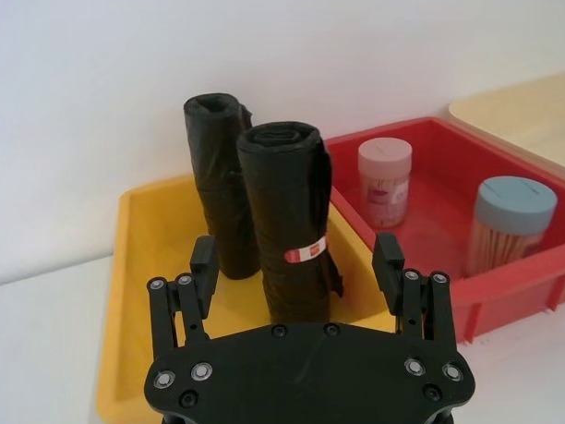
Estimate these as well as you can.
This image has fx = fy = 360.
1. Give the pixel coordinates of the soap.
The camera can't see the soap from here.
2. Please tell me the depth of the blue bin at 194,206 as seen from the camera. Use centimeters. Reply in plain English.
I can't answer that: there isn't a blue bin in the photo.
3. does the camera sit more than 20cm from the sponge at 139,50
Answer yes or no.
I can't answer that: there isn't a sponge in the photo.
4. Looking at this photo, what's the depth of the garbage bag at 284,210? Use centimeters. Reply in plain English.
Roughly 20.9cm from the viewpoint.
5. Point to a yellow bin, then give the depth in centimeters.
152,243, 37.5cm
6. Estimate depth: the slimmer black roll. Use centimeters. Reply in plain English.
27.8cm, roughly.
